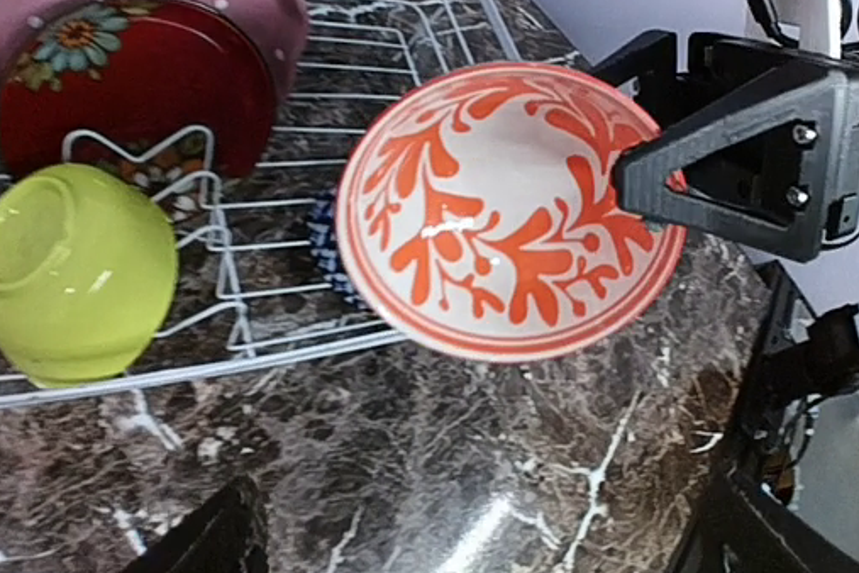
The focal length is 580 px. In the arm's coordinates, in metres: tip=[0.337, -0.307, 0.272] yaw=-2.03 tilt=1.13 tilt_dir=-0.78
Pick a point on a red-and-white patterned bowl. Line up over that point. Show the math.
Red-and-white patterned bowl: pixel (488, 239)
Spot straight below the gripper: (227, 524)
Error right in the image ≈ 0.045 m
Error up in the image ≈ 0.101 m
Image right, in the arm's axes = (cos(yaw), sin(yaw)) = (cos(-2.03), sin(-2.03)) = (-0.443, -0.896)
Image up, in the arm's axes = (-sin(yaw), cos(yaw)) = (0.896, -0.443)
Move = error right × image right + error up × image up = 0.045 × (-0.443, -0.896) + 0.101 × (0.896, -0.443) = (0.071, -0.085) m
Goal = tip + move = (0.337, -0.307) + (0.071, -0.085) = (0.408, -0.392) m
Length of the move = √(0.071² + (-0.085)²) = 0.111 m
Lined up to begin with (within 0.02 m)? 0.111 ≥ 0.02, so no
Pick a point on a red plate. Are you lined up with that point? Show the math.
Red plate: pixel (131, 70)
Spot straight below the gripper: (227, 524)
Error right in the image ≈ -0.111 m
Error up in the image ≈ 0.193 m
Image right, in the arm's axes = (cos(yaw), sin(yaw)) = (cos(-2.03), sin(-2.03)) = (-0.443, -0.896)
Image up, in the arm's axes = (-sin(yaw), cos(yaw)) = (0.896, -0.443)
Move = error right × image right + error up × image up = -0.111 × (-0.443, -0.896) + 0.193 × (0.896, -0.443) = (0.222, 0.014) m
Goal = tip + move = (0.337, -0.307) + (0.222, 0.014) = (0.559, -0.293) m
Length of the move = √(0.222² + 0.014²) = 0.222 m
Lined up (within 0.02 m)? 0.222 ≥ 0.02, so no
